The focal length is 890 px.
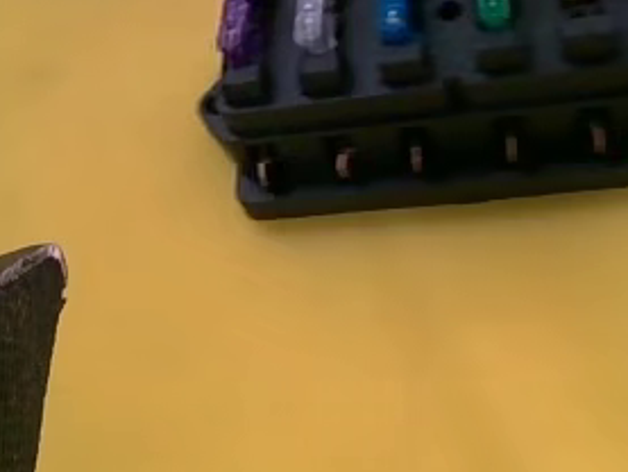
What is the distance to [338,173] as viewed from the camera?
0.173 metres

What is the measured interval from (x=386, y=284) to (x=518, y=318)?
0.026 meters

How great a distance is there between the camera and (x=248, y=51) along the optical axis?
0.166 m

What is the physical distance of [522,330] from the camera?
163 millimetres

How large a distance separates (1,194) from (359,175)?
92mm

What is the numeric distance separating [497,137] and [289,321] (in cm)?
5.4

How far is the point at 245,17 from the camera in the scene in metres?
0.168

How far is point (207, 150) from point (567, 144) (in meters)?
0.080

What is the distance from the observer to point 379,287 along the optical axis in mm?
175

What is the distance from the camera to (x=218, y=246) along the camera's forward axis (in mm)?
189

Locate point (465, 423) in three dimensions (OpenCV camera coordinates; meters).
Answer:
(0.027, 0.033, 0.158)

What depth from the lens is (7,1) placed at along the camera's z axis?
243mm

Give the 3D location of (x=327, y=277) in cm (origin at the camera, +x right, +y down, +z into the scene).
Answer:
(0.3, 0.8, 17.9)

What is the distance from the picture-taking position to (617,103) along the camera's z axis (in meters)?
0.156

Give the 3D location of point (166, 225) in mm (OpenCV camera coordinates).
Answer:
(-32, -2, 194)

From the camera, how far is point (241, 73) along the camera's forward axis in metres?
0.163

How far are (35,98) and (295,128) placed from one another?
89mm

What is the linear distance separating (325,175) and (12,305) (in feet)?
0.312
